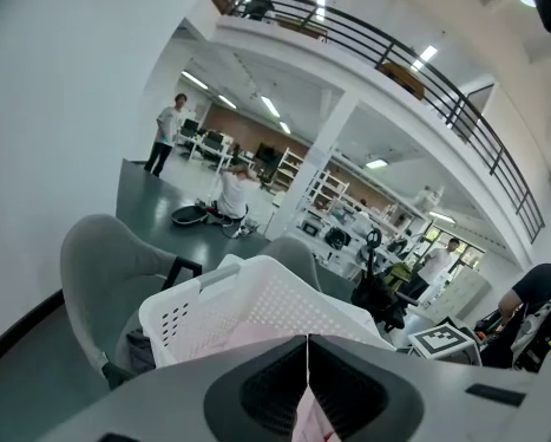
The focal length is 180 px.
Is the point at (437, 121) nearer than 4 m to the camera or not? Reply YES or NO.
YES.

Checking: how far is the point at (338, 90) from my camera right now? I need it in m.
2.144 m.

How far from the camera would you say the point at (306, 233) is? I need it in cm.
276.9 cm.

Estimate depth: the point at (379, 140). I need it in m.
3.140 m.

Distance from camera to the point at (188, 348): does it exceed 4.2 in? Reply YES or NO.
YES.

